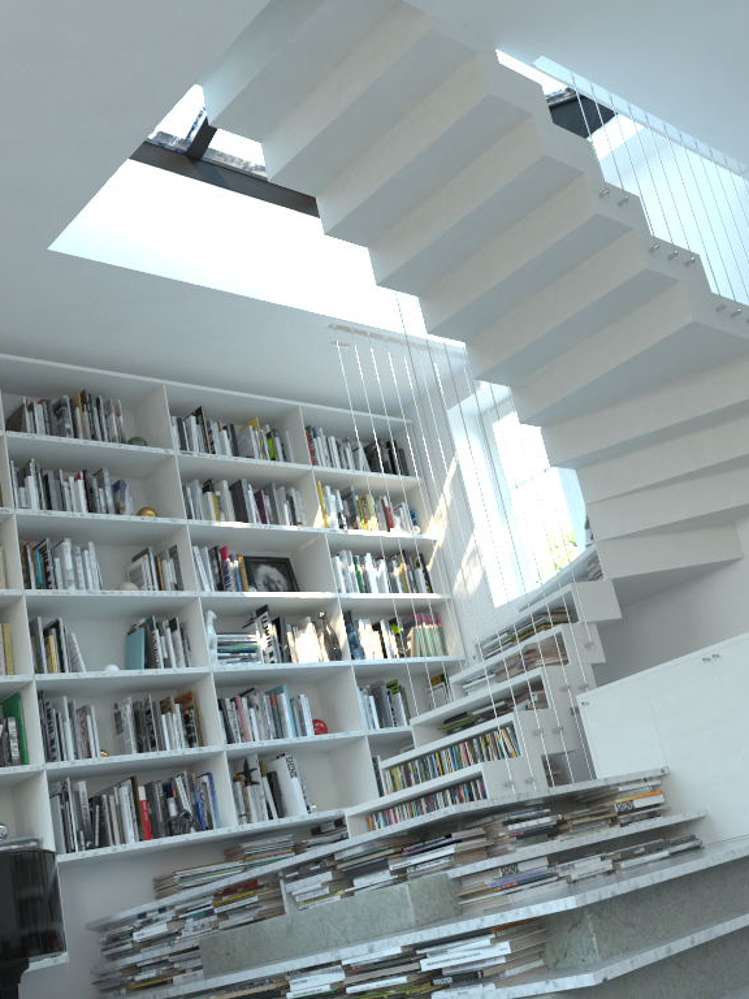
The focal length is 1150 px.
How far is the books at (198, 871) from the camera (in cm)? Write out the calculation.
Edges: (153, 882), (243, 865)
Actual size ≈ 40.9 cm
Size in pixels = √((243 − 153)² + (882 − 865)²) = 92 px
Depth = focal length × actual size ÷ size in pixels = 1150 × 40.9 ÷ 92 = 511.2 cm
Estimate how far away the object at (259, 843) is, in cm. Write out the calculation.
Edges: (225, 849), (291, 840)
Actual size ≈ 31.4 cm
Size in pixels = √((291 − 225)² + (849 − 840)²) = 67 px
Depth = focal length × actual size ÷ size in pixels = 1150 × 31.4 ÷ 67 = 539.0 cm
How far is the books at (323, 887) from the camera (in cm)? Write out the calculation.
Edges: (290, 893), (348, 882)
Actual size ≈ 20.2 cm
Size in pixels = √((348 − 290)² + (893 − 882)²) = 59 px
Depth = focal length × actual size ÷ size in pixels = 1150 × 20.2 ÷ 59 = 393.7 cm
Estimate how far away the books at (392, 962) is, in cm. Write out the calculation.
Edges: (356, 968), (419, 963)
Actual size ≈ 16.6 cm
Size in pixels = √((419 − 356)² + (968 − 963)²) = 63 px
Depth = focal length × actual size ÷ size in pixels = 1150 × 16.6 ÷ 63 = 303.0 cm
